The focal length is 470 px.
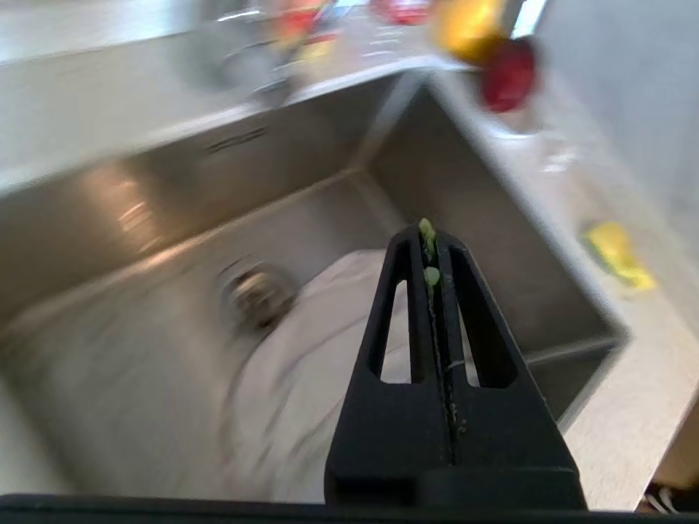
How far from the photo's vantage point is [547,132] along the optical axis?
1.887 feet

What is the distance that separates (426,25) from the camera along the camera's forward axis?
0.54m

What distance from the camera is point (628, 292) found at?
521 millimetres

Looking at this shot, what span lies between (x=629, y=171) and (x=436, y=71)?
0.26 meters

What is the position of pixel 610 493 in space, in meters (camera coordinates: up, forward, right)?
(-0.210, 0.401, 0.236)

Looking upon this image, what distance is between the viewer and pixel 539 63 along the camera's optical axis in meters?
0.51

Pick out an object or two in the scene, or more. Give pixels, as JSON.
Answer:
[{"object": "drain", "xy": [257, 295]}, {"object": "grey cloth", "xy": [309, 378]}, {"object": "sink", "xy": [133, 217]}]

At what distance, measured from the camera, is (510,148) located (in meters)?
0.55

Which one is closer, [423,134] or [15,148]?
[15,148]

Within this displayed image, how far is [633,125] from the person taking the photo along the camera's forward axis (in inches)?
20.29

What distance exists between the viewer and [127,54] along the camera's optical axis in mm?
400

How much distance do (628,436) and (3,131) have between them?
590 millimetres

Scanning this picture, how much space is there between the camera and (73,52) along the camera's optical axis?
1.238 ft

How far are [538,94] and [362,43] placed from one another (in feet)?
0.74

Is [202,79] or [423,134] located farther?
[423,134]

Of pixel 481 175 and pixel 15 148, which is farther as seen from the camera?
pixel 481 175

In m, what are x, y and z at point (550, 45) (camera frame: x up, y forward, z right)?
(0.261, 0.545, 0.242)

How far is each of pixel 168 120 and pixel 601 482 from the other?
49.4 centimetres
